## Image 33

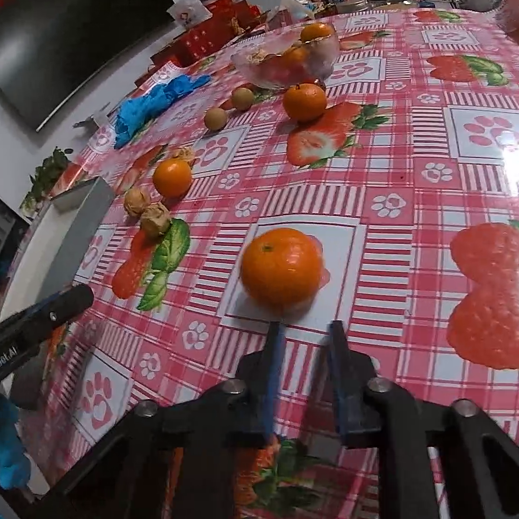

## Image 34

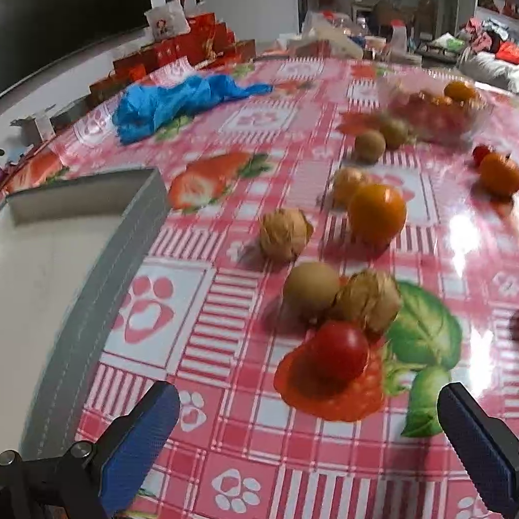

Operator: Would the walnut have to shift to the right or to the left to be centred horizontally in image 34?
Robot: left
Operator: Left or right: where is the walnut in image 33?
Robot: left
